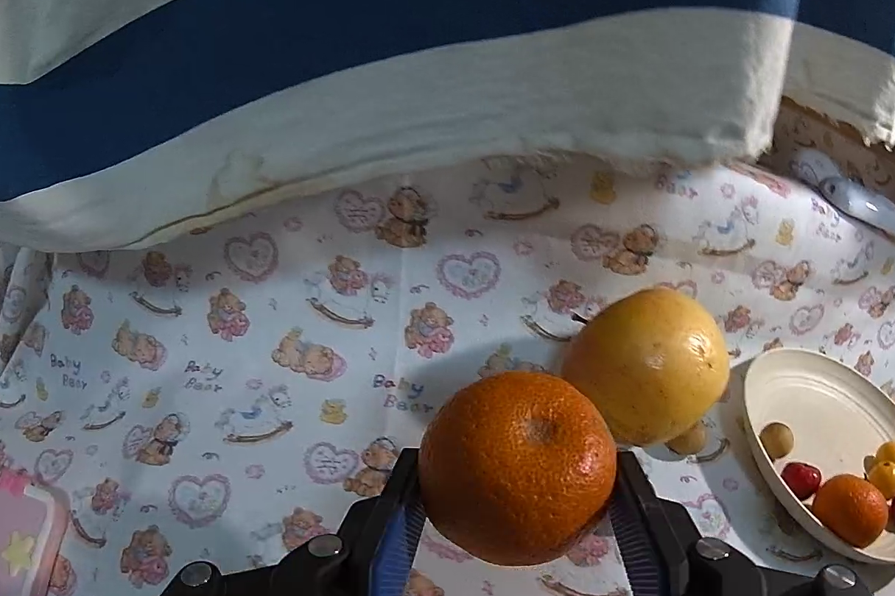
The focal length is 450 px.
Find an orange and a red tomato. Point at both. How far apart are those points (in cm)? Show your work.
Orange: pixel (517, 458), depth ≈ 9.4 cm
Red tomato: pixel (804, 477), depth ≈ 21.7 cm
Difference across the image ≈ 17.7 cm
Depth difference = 21.7 − 9.4 = 12.3 cm
Distance = √(difference across the image² + depth difference²) = √(17.7² + 12.3²) = 21.6 cm
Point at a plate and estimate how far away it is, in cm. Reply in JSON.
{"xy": [837, 415], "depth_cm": 29.1}
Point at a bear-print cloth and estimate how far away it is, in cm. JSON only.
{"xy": [214, 391], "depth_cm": 22.9}
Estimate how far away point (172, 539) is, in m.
0.156
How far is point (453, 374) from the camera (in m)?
0.274
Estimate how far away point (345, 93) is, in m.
0.138
